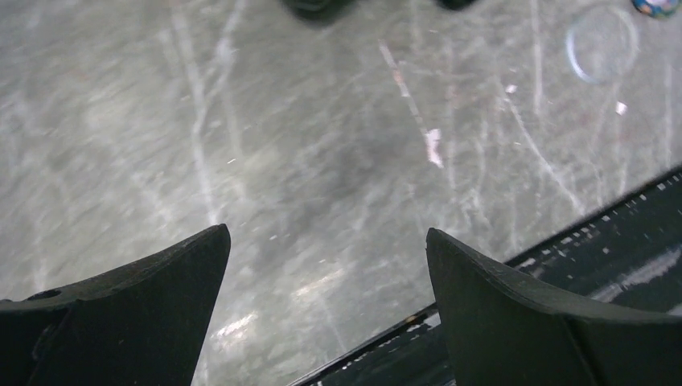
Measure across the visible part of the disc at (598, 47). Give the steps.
Physical span: about 6.7 cm
Edge pixels: (568, 61), (636, 30)
Span in pixels = sqrt((636 - 568)^2 + (61 - 30)^2) = 75 px
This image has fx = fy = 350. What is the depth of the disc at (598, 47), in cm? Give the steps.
Depth = focal length * physical span / span in pixels = 350 * 6.7 / 75 = 31.3 cm
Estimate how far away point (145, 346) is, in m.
0.087
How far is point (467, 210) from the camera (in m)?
0.297
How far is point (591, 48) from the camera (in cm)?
29.3
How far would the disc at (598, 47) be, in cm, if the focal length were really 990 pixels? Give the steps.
Depth = focal length * physical span / span in pixels = 990 * 6.7 / 75 = 88.4 cm
